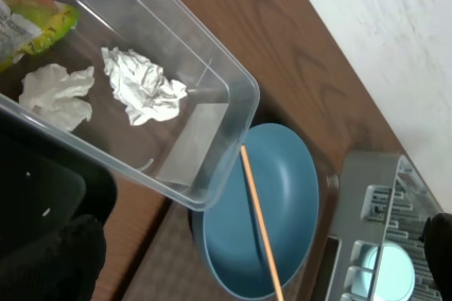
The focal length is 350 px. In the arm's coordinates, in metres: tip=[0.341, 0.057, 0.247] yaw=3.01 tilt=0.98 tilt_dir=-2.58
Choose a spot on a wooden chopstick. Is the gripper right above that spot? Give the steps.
Wooden chopstick: at (271, 257)
Where the gripper would land: (9, 174)
Error right in the picture ~ 0.281 m
Error up in the picture ~ -0.118 m
Picture right, in the arm's axes = (cos(yaw), sin(yaw)) = (cos(3.01), sin(3.01)) = (-0.991, 0.131)
Picture up, in the arm's axes = (-sin(yaw), cos(yaw)) = (-0.131, -0.991)
Move = error right * picture right + error up * picture up = 0.281 * (-0.991, 0.131) + (-0.118) * (-0.131, -0.991) = (-0.263, 0.154) m
New position = tip + move = (0.341, 0.057) + (-0.263, 0.154) = (0.078, 0.211) m
Length of the move = sqrt((-0.263)**2 + 0.154**2) = 0.305 m
Lined up (within 0.02 m)? 0.305 >= 0.02, so no
